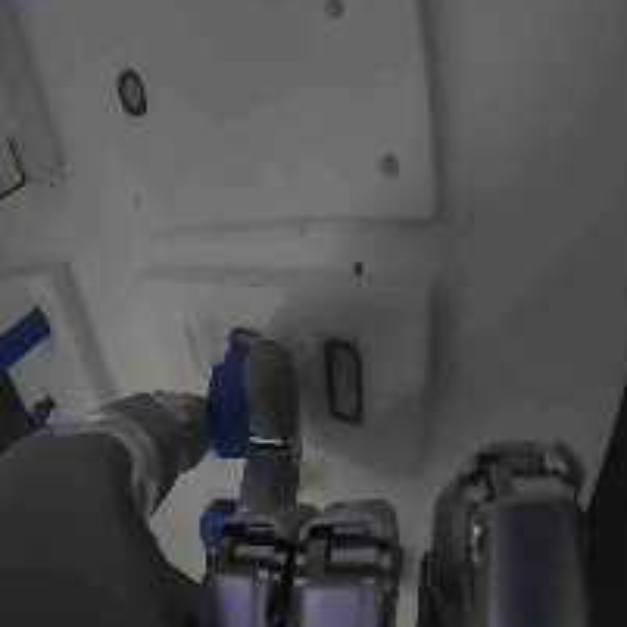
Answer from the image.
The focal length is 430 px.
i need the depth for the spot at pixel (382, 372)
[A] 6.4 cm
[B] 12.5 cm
B
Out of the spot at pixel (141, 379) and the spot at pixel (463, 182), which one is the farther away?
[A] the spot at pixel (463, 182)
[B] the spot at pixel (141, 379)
B
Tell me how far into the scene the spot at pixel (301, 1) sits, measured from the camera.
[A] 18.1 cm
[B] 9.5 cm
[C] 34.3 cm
B
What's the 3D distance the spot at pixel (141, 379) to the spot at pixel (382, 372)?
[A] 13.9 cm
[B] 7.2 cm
A
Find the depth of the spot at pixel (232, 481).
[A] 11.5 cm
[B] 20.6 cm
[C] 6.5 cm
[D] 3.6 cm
B
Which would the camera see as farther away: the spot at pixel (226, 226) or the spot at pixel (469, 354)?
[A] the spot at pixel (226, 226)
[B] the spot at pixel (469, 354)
A
